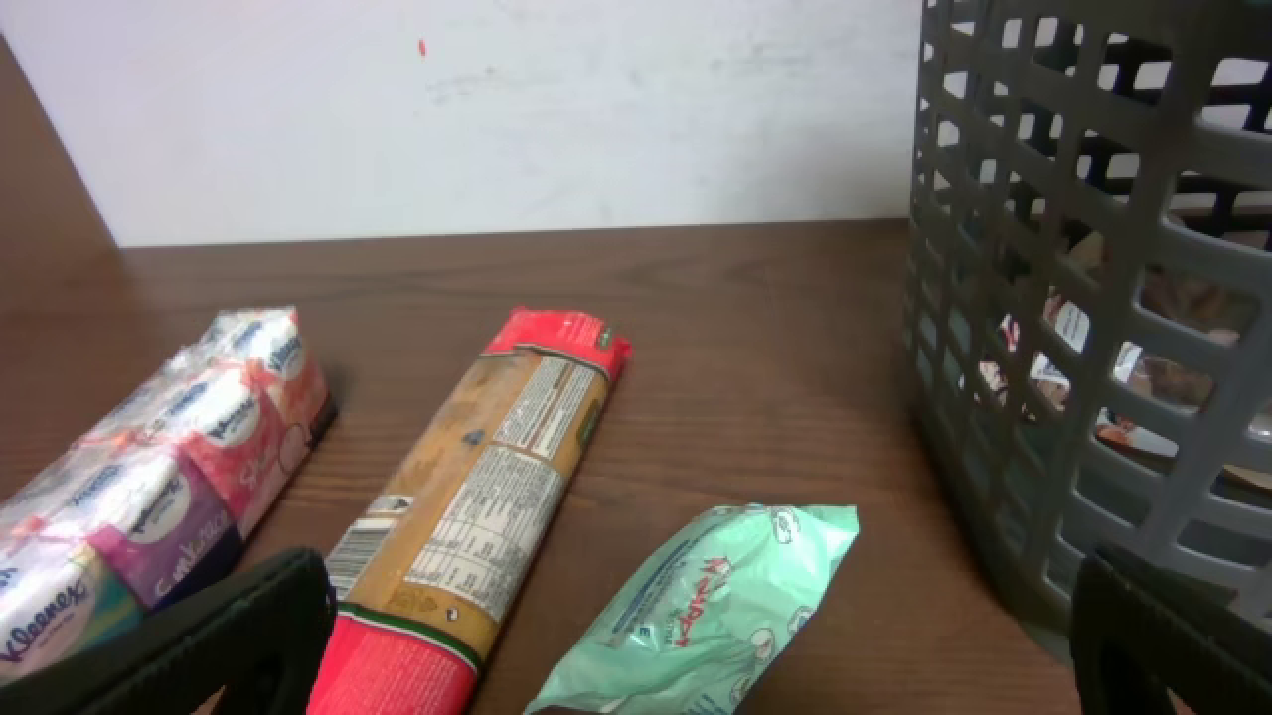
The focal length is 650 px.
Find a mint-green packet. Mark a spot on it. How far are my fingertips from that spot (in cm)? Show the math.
Where the fingertips would meet: pixel (633, 587), depth ≈ 9.5 cm
Mint-green packet: pixel (712, 606), depth ≈ 22.4 cm
Forward = object depth - fingertip depth = 22.4 - 9.5 = 12.9 cm
Right of the fingertips ≈ 2.6 cm
Down from the fingertips ≈ 5.3 cm
Total distance = sqrt(forward^2 + right^2 + down^2) = sqrt(12.9^2 + 2.6^2 + 5.3^2) = 14.2 cm
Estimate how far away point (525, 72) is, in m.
0.541
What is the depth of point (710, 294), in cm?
50.1
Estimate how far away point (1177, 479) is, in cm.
16.8
